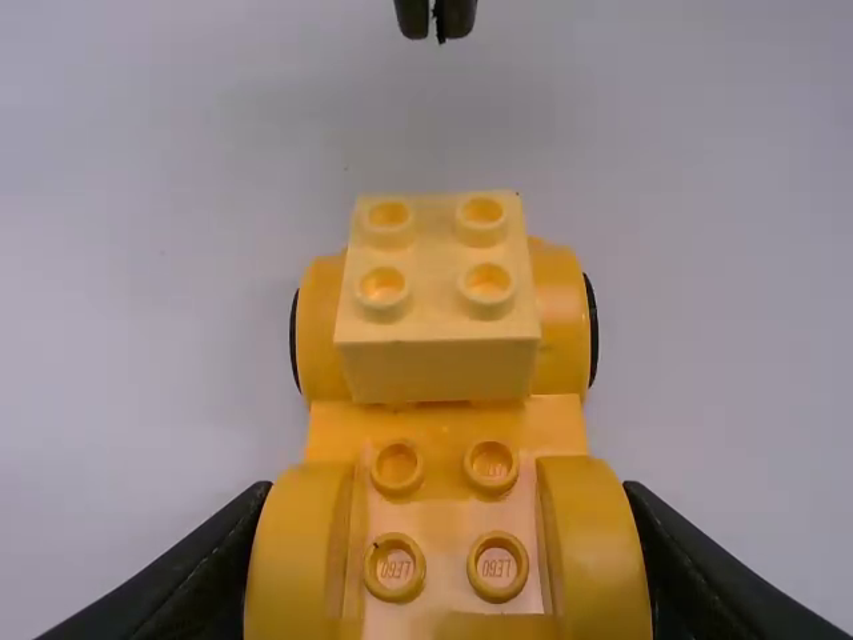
the pale-yellow plastic block at pixel [436, 323] grip opening: 0.032 metres
depth to the pale-yellow plastic block at pixel [436, 323]: 0.082 metres
